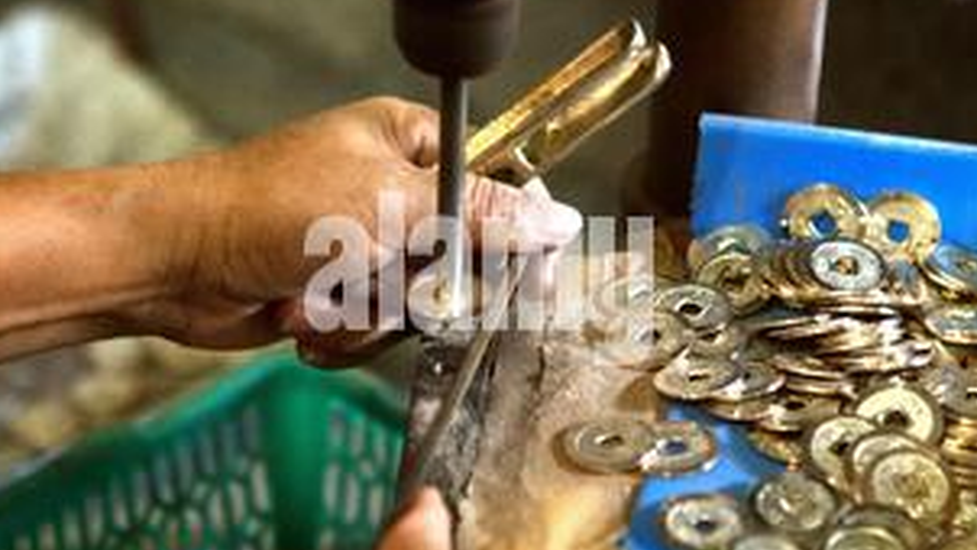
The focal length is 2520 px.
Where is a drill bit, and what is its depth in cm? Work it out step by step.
Pixel: (454, 182)
Opposite edges: (454, 79), (454, 315)
Span in the image = 315 − 79 = 236 px
Actual span ≈ 7.3 cm
Depth = focal length × actual span ÷ span in the image = 2520 × 7.3 ÷ 236 = 77.9 cm
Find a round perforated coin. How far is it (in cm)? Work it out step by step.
Pixel: (609, 444)
Opposite edges: (564, 448), (655, 441)
Span in the image = √((655 − 564)² + (448 − 441)²) = 91 px
Actual span ≈ 3.0 cm
Depth = focal length × actual span ÷ span in the image = 2520 × 3.0 ÷ 91 = 83.1 cm
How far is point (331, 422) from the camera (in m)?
1.212
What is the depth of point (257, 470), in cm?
123.3
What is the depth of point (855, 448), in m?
0.836
